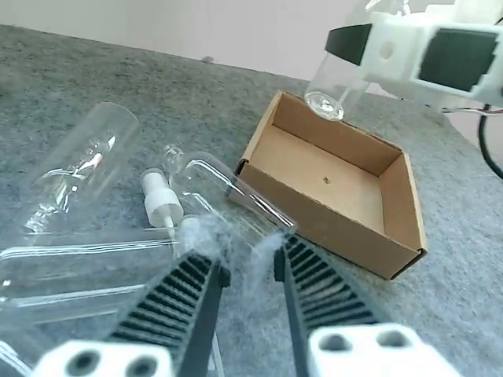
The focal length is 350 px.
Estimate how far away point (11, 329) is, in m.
0.167
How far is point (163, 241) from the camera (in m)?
0.234
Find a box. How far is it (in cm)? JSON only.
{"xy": [393, 177], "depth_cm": 37.6}
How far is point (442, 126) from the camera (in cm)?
63.2
